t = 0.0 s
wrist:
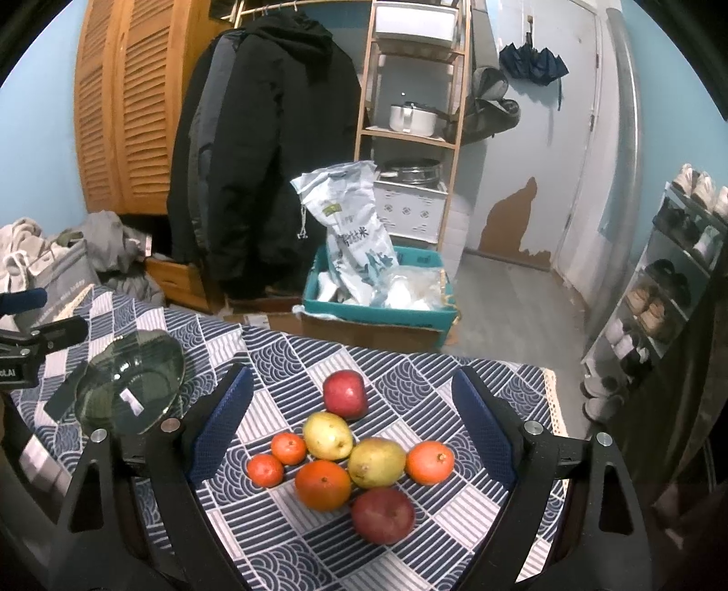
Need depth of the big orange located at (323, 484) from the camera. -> 25.7 cm
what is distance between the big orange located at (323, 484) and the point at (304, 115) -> 73.3 cm
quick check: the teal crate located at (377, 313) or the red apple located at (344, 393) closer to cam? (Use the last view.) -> The red apple
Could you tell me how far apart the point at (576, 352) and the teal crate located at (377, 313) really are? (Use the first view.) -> 110.4 cm
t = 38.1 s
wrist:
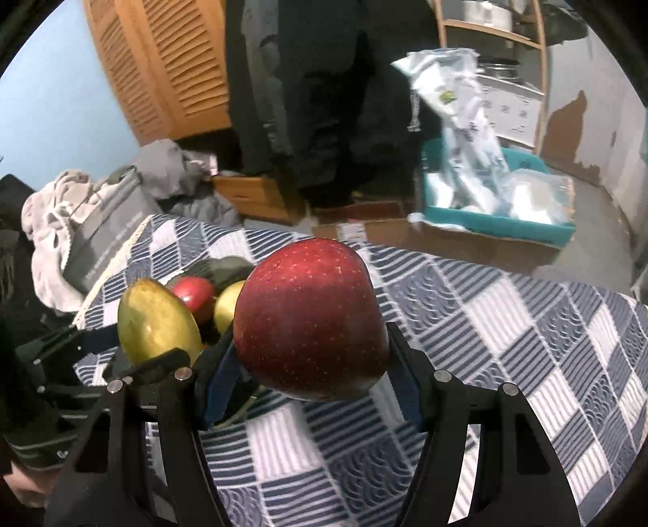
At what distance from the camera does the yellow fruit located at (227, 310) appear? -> 26.5 cm
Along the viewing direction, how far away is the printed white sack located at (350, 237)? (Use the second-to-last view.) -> 64.1 cm
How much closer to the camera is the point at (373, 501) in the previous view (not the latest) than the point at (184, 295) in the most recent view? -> 4.6 cm
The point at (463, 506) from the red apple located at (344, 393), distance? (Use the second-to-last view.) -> 23.1 cm
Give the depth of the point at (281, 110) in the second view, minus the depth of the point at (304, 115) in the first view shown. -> -12.4 cm
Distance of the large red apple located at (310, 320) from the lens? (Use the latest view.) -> 7.6 cm
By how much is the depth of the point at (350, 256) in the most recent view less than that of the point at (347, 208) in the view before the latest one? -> 56.4 cm
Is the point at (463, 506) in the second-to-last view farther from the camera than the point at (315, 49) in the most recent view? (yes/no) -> No
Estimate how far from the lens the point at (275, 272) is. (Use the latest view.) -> 9.0 cm
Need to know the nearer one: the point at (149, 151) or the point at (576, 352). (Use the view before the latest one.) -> The point at (149, 151)
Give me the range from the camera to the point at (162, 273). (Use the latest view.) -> 41.7 cm
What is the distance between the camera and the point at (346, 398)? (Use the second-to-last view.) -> 34.8 cm
